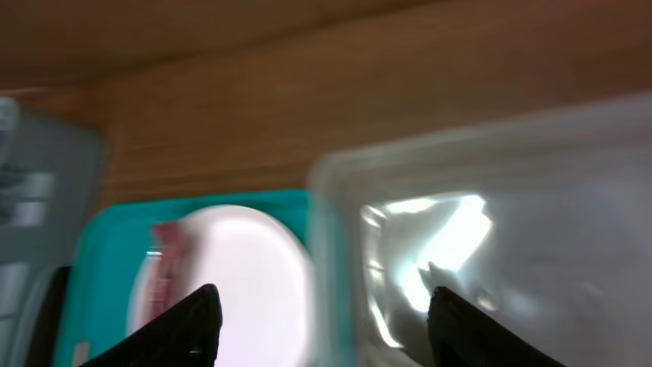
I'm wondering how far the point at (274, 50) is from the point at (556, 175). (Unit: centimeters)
31.8 cm
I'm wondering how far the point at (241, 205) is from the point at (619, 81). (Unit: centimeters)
35.2 cm
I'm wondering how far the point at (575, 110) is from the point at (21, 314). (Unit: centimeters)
54.4 cm
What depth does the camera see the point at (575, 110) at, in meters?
0.272 m
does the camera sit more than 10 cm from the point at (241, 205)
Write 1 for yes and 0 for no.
1
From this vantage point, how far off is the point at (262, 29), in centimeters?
37.3 cm
